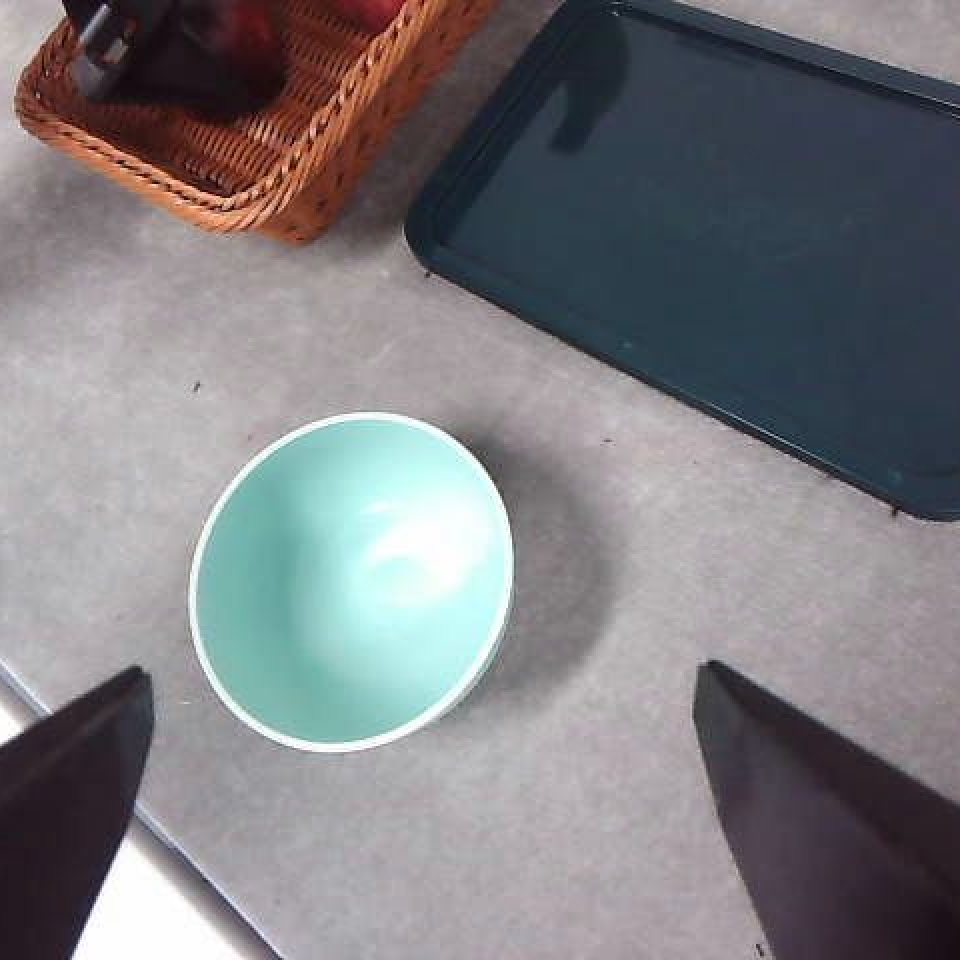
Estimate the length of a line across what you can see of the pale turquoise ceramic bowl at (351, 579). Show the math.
True size ≈ 11.9 cm
Opposite edges: (351, 413), (351, 751)
Size in the image = 751 - 413 = 338 px
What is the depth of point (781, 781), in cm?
9.7
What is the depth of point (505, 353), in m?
0.386
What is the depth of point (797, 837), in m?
0.095
